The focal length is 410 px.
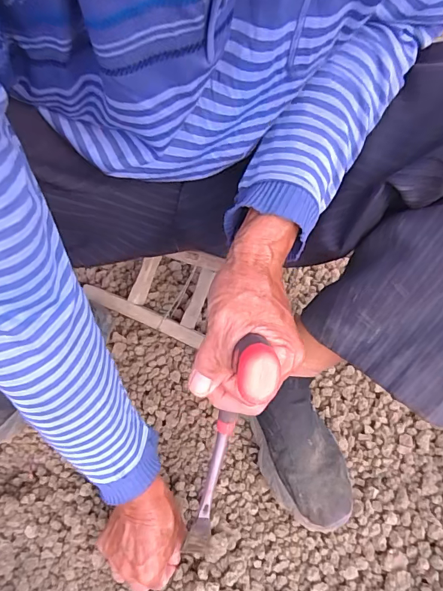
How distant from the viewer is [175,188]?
42.2 centimetres

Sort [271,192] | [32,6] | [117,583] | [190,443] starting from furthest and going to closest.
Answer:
[190,443] > [117,583] > [271,192] > [32,6]

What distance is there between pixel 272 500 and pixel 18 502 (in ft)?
1.05

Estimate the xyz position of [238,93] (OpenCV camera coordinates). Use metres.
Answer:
(0.011, -0.133, 0.296)

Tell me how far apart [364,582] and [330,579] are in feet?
0.14

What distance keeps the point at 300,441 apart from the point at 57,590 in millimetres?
330

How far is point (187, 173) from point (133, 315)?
0.37m

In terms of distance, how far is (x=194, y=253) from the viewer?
0.52m

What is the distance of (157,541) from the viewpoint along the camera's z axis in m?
0.41

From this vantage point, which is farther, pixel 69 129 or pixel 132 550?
pixel 132 550

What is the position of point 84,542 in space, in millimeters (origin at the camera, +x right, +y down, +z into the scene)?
(-164, 297, 464)

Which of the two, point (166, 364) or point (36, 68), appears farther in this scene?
point (166, 364)

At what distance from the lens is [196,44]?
24.1 cm

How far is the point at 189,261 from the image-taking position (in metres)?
0.53

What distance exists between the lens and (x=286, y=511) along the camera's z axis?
0.51m

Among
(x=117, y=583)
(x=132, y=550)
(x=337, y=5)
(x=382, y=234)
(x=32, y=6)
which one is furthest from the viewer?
(x=117, y=583)

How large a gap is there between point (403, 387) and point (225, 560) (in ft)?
0.96

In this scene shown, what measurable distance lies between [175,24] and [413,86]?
21.7 centimetres

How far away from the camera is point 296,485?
0.47 metres

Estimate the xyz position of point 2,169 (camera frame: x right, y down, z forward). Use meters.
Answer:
(-0.121, -0.068, 0.237)

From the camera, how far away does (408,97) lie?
35.2cm

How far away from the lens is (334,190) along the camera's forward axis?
0.36 meters
